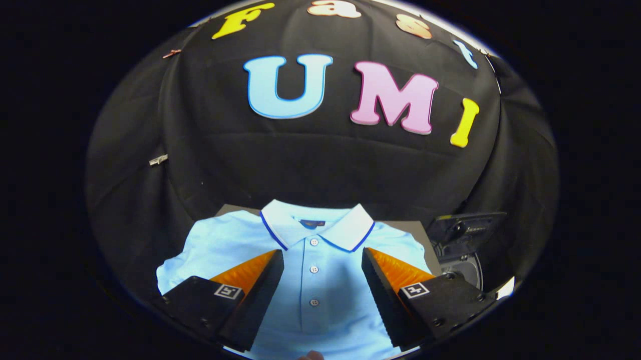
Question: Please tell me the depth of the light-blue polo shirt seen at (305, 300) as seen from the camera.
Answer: ~124 mm

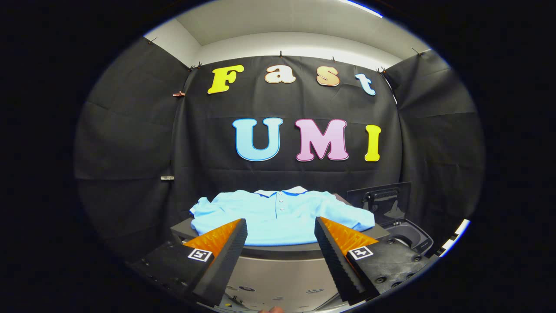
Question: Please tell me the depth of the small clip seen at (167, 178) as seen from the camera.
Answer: ~754 mm

